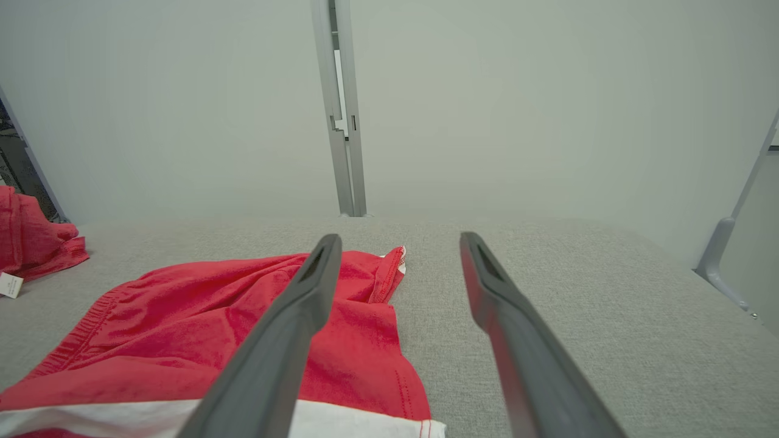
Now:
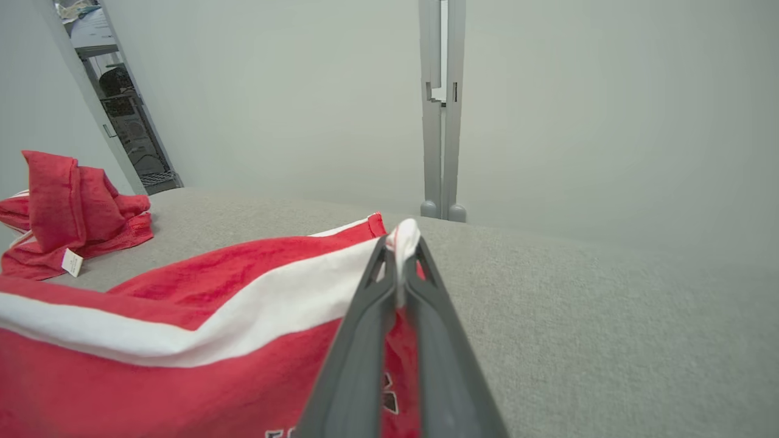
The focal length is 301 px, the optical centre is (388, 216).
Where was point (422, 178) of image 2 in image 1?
[335, 194]
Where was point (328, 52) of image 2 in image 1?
[241, 91]
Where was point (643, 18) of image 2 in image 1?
[472, 68]
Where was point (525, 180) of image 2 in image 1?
[415, 187]
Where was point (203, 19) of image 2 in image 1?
[107, 60]
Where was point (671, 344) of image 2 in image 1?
[496, 254]
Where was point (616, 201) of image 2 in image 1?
[478, 194]
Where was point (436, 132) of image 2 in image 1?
[342, 155]
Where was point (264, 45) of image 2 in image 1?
[175, 85]
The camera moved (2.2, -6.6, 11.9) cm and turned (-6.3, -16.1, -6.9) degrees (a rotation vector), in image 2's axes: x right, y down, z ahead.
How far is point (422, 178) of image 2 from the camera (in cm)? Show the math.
Same point in image 1: (335, 194)
Lens distortion: small
With the camera's turn undone = (335, 194) rotated by (6.3, 16.1, 6.9) degrees = (425, 159)
Shift in y = 159 - 178 = -19 px
Pixels from centre = 159 - 216 = -57 px
Depth = (focal length · move down - pixels from centre · move ahead) / shift = (301 · (-6.6) - (-57) · 11.9) / (-19) = (-1986.6 - (-678.3)) / (-19) = -1308.3 / (-19) = 68.9 cm
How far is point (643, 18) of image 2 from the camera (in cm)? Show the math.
Same point in image 1: (472, 68)
Lens distortion: too large to triangulate
Estimated depth ≈ 41.7 cm
